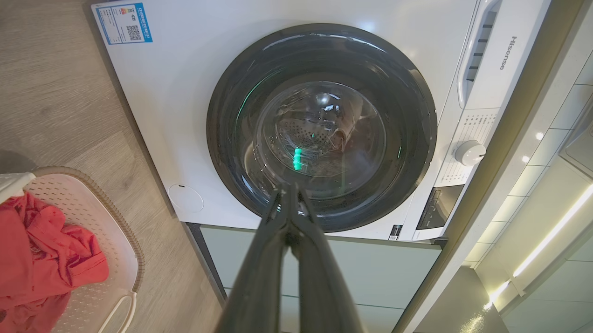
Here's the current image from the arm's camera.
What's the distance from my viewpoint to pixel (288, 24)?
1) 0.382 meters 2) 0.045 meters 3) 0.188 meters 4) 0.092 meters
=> 1
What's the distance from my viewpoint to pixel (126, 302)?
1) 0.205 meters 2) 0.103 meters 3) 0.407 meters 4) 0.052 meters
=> 3
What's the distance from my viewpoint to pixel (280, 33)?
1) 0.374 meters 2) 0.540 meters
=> 1
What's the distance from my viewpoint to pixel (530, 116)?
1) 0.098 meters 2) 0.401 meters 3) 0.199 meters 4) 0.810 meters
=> 2
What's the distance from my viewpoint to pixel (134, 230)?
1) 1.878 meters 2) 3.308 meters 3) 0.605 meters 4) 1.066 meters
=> 3
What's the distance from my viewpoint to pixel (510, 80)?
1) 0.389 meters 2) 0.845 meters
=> 1
